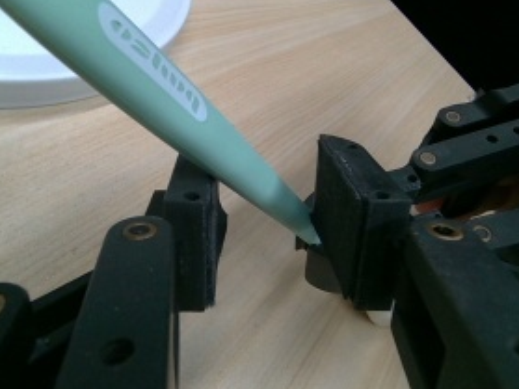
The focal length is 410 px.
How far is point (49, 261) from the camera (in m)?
0.11
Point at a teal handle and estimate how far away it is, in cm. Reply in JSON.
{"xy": [73, 17], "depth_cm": 5.0}
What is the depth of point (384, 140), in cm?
25.5
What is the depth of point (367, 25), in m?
0.35
